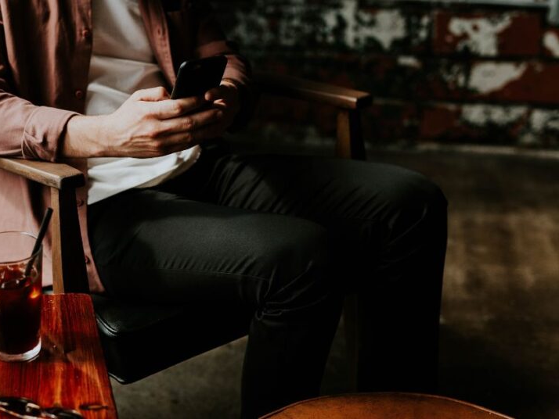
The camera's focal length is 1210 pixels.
> Ranking the drinking glass and the black smartphone by distance from the camera, which comes out farther?
the black smartphone
> Ranking the surface at column 124, row 46 and the black drinking straw by distance from the camera, which comes out farther?
the surface at column 124, row 46
> Ranking the surface at column 479, row 358 and the surface at column 120, row 33 by distance from the camera, which comes out farther?
the surface at column 479, row 358
> how far between the surface at column 124, row 46 and the drinking glass seen at column 10, row 292
In m, please.
about 0.64 m
> From the camera, how far is the surface at column 124, row 39, in m?
about 1.91 m
> Tell me the distance between the black drinking straw seen at column 38, row 240 and the black smartphone seen at column 199, row 76. In m, please.
about 0.37 m
